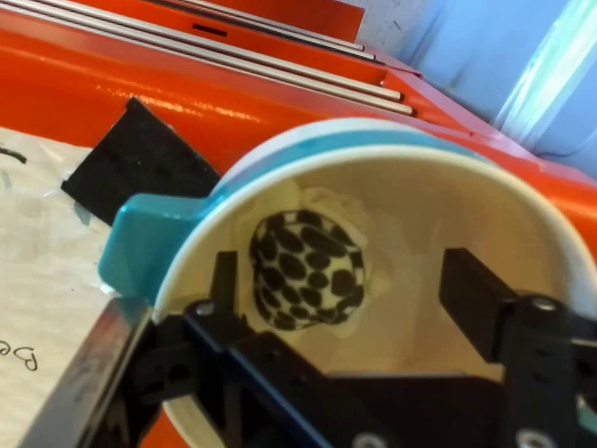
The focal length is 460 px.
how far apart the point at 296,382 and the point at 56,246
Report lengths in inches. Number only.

5.7

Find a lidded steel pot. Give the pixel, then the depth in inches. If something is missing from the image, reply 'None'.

None

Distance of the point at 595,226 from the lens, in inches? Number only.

6.9

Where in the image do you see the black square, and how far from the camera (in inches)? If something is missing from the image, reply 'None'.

141,165, 6.7 in

